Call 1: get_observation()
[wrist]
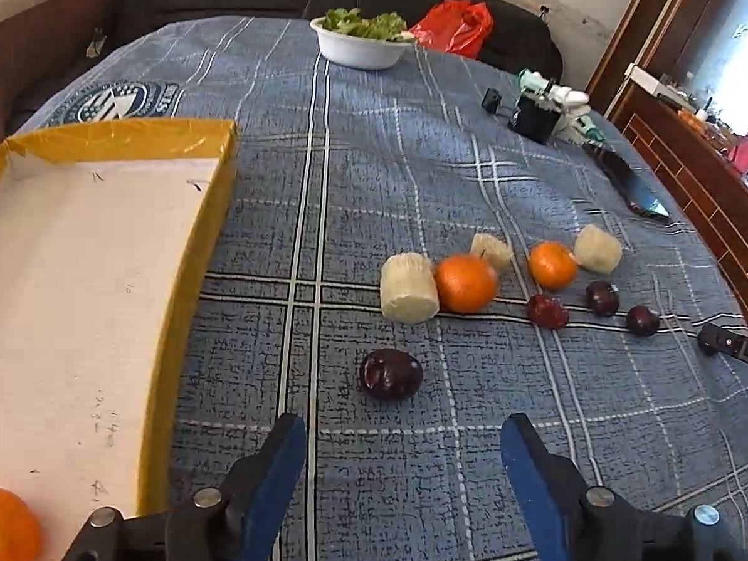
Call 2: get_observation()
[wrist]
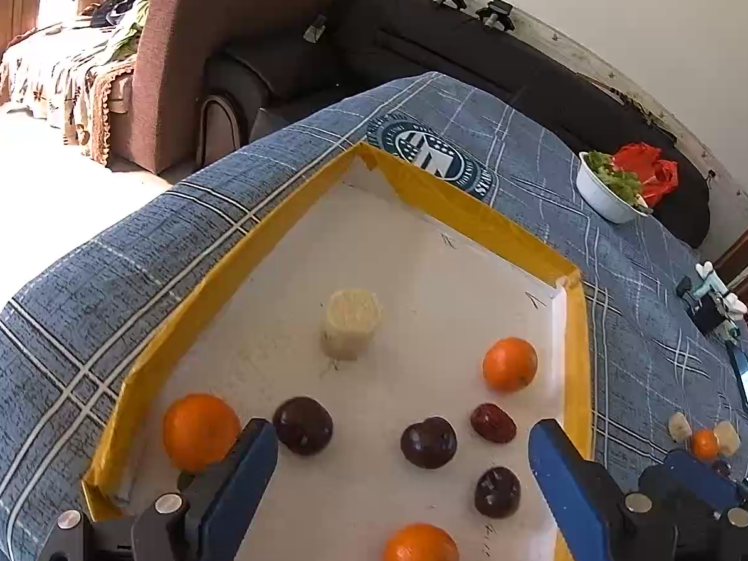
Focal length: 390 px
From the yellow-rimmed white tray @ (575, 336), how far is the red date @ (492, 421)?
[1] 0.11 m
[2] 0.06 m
1
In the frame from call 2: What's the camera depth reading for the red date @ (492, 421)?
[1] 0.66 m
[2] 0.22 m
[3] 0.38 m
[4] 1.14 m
2
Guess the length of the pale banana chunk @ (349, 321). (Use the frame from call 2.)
0.04 m
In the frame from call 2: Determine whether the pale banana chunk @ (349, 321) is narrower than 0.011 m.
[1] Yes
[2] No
2
